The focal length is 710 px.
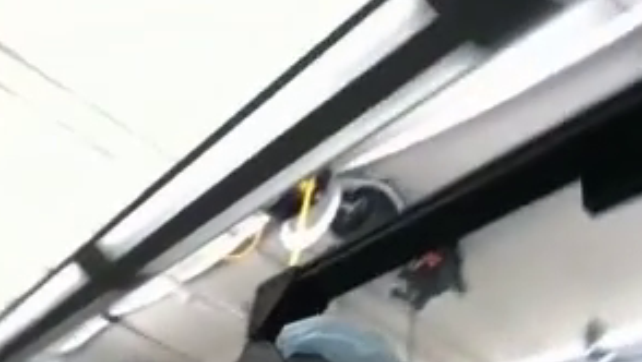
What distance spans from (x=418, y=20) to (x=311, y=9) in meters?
1.078

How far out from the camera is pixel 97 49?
8.019 ft

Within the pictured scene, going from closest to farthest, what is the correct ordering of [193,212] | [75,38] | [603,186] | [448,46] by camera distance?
1. [603,186]
2. [448,46]
3. [193,212]
4. [75,38]

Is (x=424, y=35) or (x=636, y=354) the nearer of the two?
(x=424, y=35)

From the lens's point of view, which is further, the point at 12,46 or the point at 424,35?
the point at 12,46

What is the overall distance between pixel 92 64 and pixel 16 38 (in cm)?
29.7

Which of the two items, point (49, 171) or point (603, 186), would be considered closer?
point (603, 186)

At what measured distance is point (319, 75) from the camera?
1295 millimetres

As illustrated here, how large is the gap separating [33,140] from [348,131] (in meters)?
1.906

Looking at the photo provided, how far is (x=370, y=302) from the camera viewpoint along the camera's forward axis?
122.06 inches

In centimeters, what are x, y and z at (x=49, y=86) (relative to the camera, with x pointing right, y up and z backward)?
(-102.5, 36.1, -259.6)

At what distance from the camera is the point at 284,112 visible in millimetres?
1363

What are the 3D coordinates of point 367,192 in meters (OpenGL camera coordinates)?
(0.162, -0.049, -2.649)

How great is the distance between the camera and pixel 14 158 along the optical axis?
289.4cm

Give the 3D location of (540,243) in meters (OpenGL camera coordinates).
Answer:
(0.816, -0.243, -2.801)

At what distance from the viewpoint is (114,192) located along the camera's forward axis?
2926mm

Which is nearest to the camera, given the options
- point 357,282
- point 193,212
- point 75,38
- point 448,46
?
point 357,282

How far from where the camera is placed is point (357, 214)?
103.41 inches

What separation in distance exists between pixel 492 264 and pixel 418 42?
6.233 feet

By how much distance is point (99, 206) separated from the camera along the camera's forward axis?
2998 mm

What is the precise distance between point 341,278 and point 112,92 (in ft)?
7.036

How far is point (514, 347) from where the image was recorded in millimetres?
3230

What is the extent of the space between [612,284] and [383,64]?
6.601 ft
